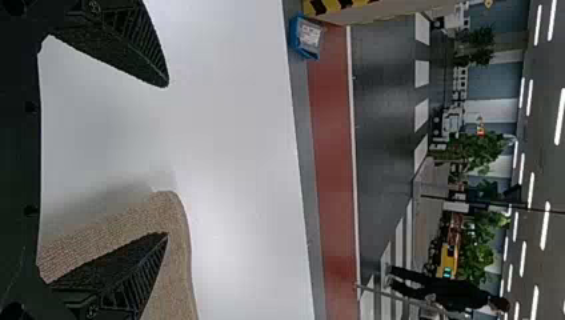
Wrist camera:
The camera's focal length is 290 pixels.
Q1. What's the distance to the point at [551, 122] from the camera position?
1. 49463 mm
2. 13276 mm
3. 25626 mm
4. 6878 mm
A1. 4. 6878 mm

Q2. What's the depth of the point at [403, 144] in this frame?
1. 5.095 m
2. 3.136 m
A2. 1. 5.095 m

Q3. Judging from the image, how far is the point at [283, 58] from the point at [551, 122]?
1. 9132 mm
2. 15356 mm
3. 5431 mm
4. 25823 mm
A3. 1. 9132 mm

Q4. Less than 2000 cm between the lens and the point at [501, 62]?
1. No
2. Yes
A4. 2. Yes

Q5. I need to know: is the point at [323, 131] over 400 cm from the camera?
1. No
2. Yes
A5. 1. No

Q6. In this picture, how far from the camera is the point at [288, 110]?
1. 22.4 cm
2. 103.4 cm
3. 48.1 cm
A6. 3. 48.1 cm

